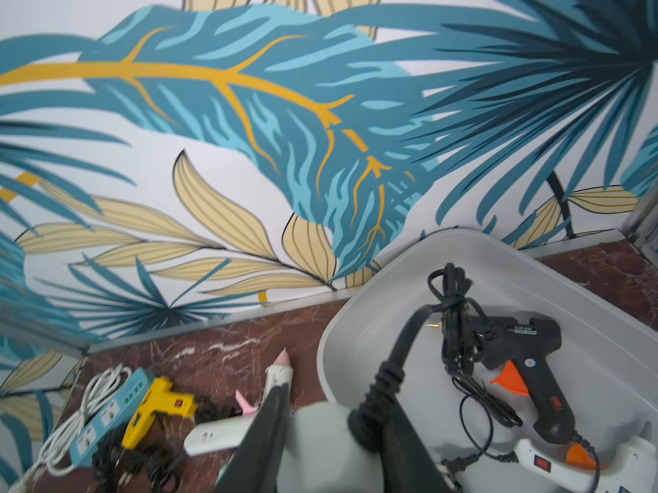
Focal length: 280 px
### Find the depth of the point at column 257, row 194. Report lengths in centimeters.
39.5 cm

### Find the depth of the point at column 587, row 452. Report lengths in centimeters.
32.0 cm

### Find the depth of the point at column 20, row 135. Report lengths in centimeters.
31.7 cm

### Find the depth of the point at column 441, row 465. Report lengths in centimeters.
35.5 cm

